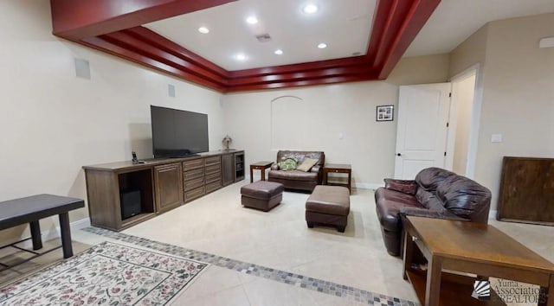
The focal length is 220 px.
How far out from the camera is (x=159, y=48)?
397cm

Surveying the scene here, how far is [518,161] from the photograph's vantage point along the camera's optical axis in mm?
3209

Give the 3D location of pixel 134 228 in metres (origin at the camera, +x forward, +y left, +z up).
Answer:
(3.05, 1.98, -1.05)

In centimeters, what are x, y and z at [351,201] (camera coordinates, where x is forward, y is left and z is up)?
(426, -146, -95)

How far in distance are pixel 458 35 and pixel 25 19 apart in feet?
20.0

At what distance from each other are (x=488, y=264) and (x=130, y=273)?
2.76 meters

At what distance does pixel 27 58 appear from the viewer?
255cm

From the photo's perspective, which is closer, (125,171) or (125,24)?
(125,24)

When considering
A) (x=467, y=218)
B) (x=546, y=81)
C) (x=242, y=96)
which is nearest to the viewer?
(x=467, y=218)

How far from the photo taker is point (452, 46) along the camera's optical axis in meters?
4.13

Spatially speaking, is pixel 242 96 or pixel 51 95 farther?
pixel 242 96

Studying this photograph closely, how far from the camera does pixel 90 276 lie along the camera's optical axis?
6.63 feet

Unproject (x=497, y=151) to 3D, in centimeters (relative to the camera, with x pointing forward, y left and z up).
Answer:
(336, -337, 2)

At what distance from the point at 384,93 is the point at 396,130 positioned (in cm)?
87

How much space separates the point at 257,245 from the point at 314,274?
788 millimetres

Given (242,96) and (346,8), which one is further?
(242,96)

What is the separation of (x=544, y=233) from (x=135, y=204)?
18.8 ft

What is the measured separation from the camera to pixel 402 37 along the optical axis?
8.89ft

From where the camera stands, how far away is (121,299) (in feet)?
5.72

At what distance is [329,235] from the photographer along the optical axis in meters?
2.85

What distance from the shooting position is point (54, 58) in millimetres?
2771

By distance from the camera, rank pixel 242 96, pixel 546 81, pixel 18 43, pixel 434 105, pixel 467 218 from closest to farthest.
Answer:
pixel 467 218 → pixel 18 43 → pixel 546 81 → pixel 434 105 → pixel 242 96

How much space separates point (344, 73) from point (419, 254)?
407 cm
